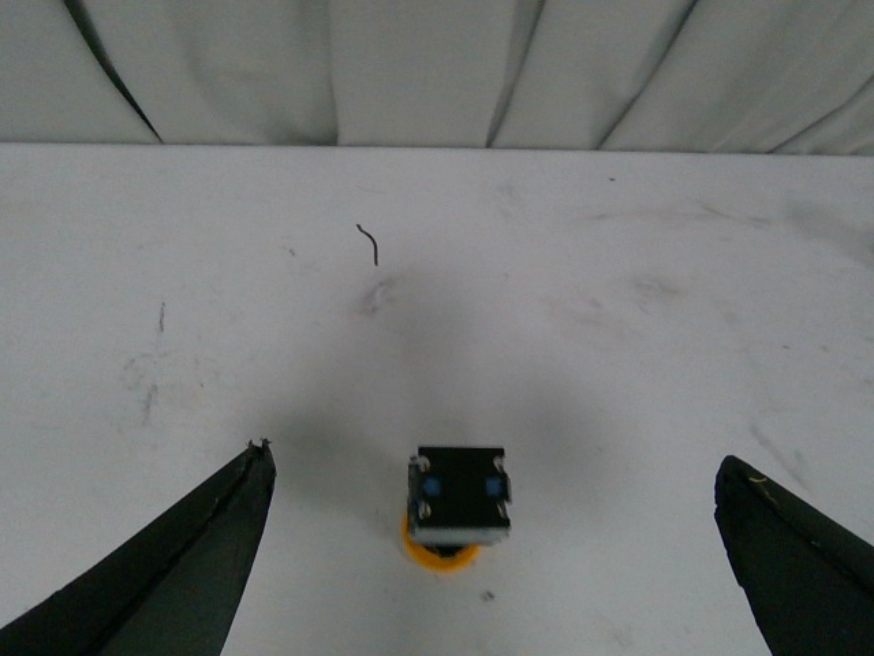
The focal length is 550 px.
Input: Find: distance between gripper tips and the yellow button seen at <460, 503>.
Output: 93 mm
